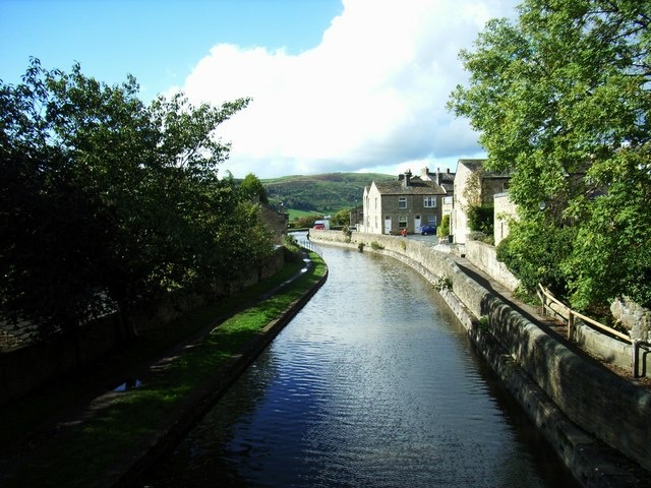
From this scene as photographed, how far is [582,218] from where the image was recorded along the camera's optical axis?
14.1 m

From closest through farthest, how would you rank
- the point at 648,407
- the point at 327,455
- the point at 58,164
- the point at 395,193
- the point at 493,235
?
the point at 648,407, the point at 327,455, the point at 58,164, the point at 493,235, the point at 395,193

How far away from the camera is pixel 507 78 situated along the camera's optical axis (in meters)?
17.8

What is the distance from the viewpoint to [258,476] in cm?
961

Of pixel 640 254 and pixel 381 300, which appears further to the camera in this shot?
pixel 381 300

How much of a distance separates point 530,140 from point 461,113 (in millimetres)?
7786

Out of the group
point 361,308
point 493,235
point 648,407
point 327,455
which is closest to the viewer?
point 648,407

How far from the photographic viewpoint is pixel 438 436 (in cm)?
1143

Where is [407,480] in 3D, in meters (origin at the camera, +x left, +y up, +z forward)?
(-1.45, -4.18, 9.45)

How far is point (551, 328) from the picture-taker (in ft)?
58.3

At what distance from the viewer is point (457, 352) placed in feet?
61.3

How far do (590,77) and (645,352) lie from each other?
676 cm

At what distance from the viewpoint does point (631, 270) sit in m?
14.2

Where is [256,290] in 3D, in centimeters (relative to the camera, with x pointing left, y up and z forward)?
(393, -265, 3064)

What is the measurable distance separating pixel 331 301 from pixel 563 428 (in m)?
20.2

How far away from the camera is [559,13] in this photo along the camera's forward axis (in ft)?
45.5

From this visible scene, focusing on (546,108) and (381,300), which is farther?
(381,300)

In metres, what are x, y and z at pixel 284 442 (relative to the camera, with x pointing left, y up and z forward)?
(0.86, -4.15, 11.16)

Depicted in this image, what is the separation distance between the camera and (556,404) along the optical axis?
11469mm

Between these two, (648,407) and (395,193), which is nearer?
(648,407)

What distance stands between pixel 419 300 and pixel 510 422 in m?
17.5

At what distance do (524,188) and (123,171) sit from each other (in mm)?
11034

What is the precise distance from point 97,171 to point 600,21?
46.0ft
